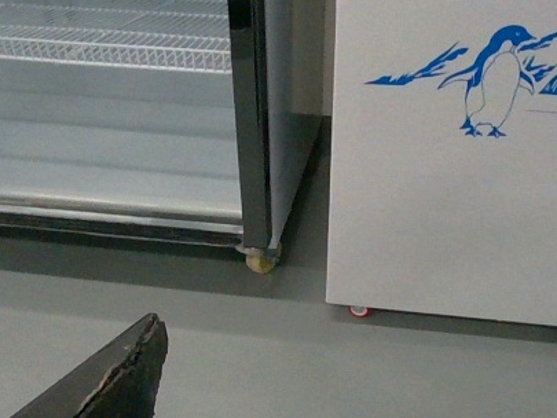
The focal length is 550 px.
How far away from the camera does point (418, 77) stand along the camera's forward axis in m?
0.602

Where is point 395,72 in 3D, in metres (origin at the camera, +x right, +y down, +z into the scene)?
(0.131, -0.152, 0.604)

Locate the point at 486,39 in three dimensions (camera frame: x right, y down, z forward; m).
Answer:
(0.220, -0.180, 0.566)

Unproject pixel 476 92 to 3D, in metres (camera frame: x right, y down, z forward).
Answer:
(0.221, -0.130, 0.597)

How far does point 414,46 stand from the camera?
0.586m

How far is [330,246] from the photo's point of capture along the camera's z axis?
0.722 m

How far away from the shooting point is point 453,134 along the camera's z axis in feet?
2.051

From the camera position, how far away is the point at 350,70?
614 millimetres

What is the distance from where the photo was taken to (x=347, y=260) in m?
0.731

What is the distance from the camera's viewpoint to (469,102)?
1.981 ft

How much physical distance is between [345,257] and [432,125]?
0.698 ft

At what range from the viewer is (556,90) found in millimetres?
575

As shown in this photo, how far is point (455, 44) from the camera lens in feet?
1.891
